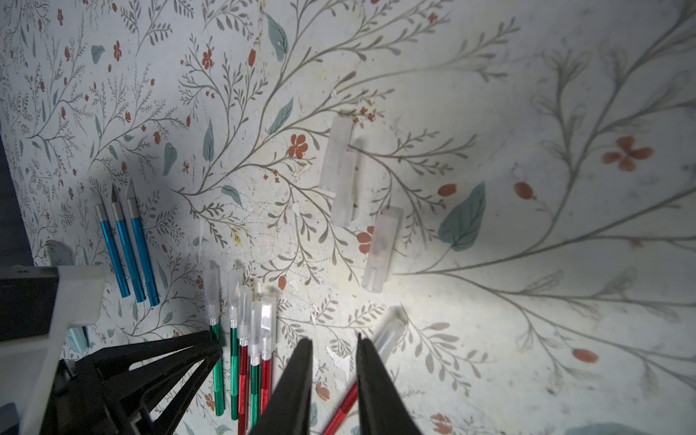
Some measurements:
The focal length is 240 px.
1. Tell me how much farther the gripper must advance to line up with the translucent protective cap at [211, 275].
11.2 cm
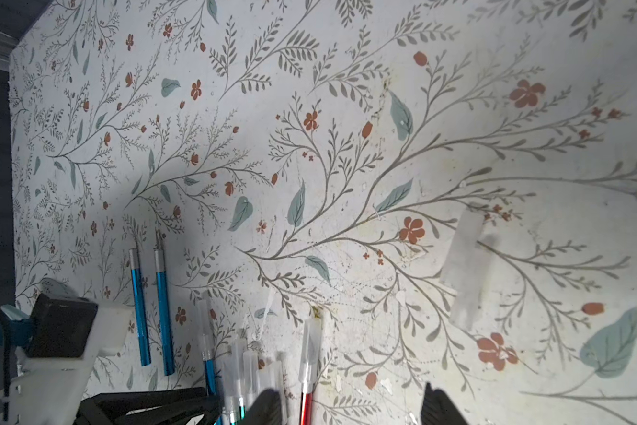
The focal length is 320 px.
2. Tell me how much farther the gripper must advance to line up with the protective cap at [314, 322].
11.2 cm
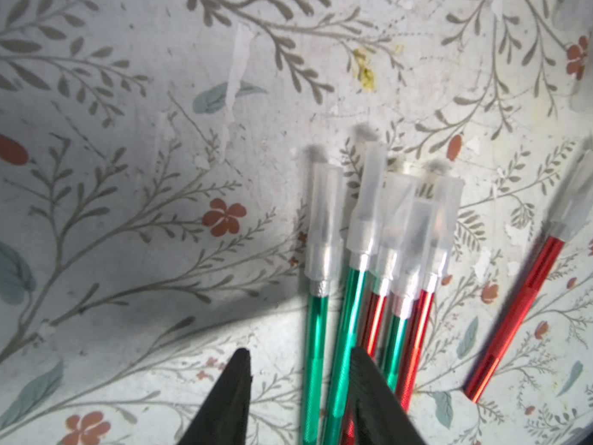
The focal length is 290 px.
3. Tell me how much farther the gripper must advance to line up with the whitish protective cap at [573, 205].
7.4 cm
